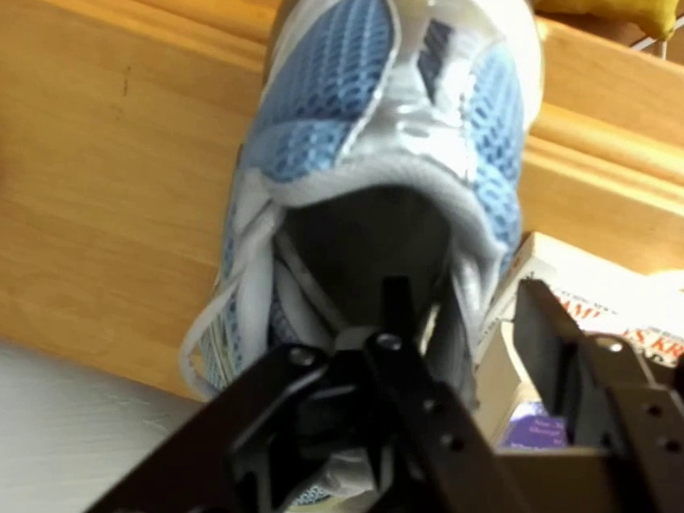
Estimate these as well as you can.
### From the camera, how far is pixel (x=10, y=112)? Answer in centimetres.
Looks like 24.4 centimetres.

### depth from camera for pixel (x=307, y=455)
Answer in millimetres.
It's about 119 millimetres away.

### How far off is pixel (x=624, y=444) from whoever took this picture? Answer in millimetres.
The depth is 89 millimetres.

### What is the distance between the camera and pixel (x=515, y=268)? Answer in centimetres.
I'd estimate 23.3 centimetres.

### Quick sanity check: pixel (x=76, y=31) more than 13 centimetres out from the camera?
yes

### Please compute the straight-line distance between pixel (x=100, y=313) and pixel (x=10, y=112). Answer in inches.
approx 4.5 inches

